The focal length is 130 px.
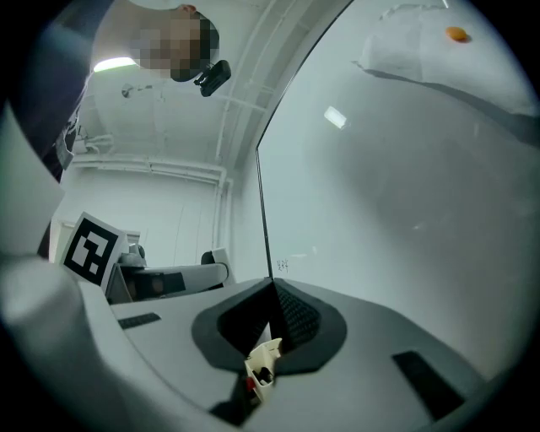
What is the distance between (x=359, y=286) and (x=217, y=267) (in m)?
0.173

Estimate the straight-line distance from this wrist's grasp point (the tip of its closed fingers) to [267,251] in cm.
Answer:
25.8

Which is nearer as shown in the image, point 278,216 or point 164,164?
point 278,216

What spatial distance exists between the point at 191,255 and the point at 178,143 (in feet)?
7.238

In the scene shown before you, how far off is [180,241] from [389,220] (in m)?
2.085

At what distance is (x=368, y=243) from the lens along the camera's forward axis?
12.7 cm

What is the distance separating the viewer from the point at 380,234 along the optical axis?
0.116m

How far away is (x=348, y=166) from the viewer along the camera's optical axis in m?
0.160

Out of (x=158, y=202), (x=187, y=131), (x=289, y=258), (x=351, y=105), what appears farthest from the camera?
(x=187, y=131)

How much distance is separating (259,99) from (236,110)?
41.9cm

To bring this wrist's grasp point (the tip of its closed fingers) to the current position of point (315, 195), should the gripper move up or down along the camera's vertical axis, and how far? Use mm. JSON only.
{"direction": "up", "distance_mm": 85}

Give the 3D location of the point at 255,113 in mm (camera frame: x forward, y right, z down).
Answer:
(1848, -302, -1721)

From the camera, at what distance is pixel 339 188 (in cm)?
17.2

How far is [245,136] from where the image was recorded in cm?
218.6

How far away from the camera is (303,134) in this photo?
258 millimetres

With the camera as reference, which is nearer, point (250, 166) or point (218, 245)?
point (218, 245)

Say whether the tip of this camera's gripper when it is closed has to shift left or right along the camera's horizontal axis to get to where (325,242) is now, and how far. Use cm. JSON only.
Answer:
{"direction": "right", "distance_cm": 8.8}

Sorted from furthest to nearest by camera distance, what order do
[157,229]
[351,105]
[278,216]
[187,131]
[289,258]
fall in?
1. [187,131]
2. [157,229]
3. [278,216]
4. [289,258]
5. [351,105]

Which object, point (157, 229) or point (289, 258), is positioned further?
point (157, 229)

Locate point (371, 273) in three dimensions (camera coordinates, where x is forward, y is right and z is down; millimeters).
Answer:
(117, 114, 69)

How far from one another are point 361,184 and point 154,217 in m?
2.365

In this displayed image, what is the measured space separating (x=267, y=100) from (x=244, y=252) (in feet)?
8.054

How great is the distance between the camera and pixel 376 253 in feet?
0.381

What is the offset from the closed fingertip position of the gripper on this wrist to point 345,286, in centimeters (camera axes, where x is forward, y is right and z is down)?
(3.6, 10.4, 4.5)

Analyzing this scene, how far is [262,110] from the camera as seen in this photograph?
1396mm

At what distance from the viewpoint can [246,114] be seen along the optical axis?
1.690 m

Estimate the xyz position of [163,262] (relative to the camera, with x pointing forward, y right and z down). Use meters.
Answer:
(1.324, -1.459, 0.658)
